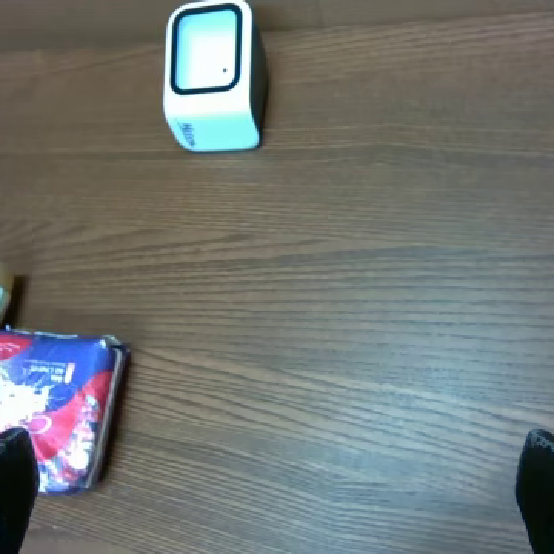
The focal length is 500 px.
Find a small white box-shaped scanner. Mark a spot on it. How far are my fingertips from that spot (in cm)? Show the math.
Where the fingertips would meet: at (272, 457), depth ≈ 9.5 cm
Small white box-shaped scanner: at (214, 91), depth ≈ 46.5 cm
Forward = object depth - fingertip depth = 46.5 - 9.5 = 37.0 cm
Right of the fingertips ≈ -5.5 cm
Down from the fingertips ≈ -20.5 cm
Total distance = sqrt(forward^2 + right^2 + down^2) = sqrt(37.0^2 + (-5.5)^2 + (-20.5)^2) = 42.7 cm
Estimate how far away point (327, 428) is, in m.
0.39
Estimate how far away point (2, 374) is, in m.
0.41
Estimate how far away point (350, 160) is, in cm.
47.3
